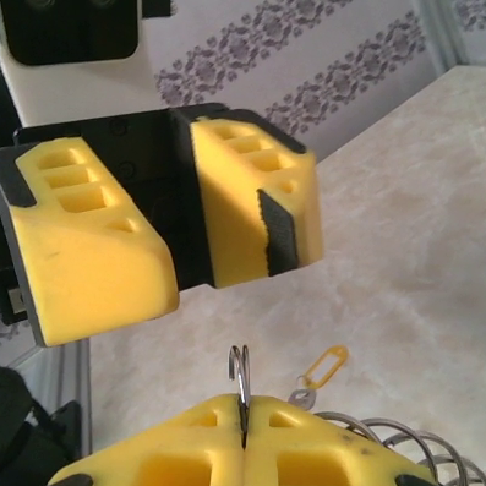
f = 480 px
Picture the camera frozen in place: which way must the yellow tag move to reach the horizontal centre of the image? left
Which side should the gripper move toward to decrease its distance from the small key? right
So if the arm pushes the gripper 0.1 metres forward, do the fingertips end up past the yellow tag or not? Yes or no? No.
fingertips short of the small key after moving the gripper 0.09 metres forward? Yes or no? Yes.
